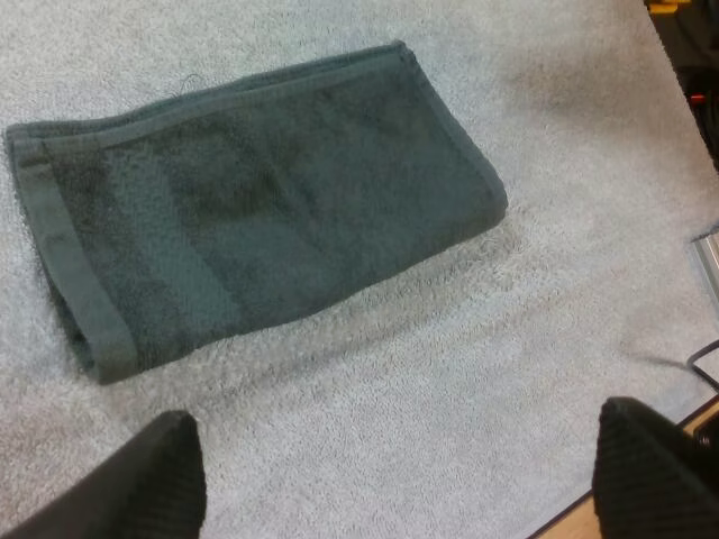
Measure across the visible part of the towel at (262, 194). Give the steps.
Actual size ≈ 14.6 cm
Opposite edges: (226, 85), (303, 315)
Size in pixels = √((303 - 226)² + (315 - 85)²) = 243 px
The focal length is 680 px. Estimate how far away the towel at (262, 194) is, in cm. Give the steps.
Depth = focal length · actual size / size in pixels = 680 · 14.6 / 243 = 40.9 cm
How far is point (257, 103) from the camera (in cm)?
41.9
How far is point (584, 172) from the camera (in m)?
0.55
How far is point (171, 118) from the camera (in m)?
0.39
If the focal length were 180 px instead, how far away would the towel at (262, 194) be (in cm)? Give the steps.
Depth = focal length · actual size / size in pixels = 180 · 14.6 / 243 = 10.8 cm
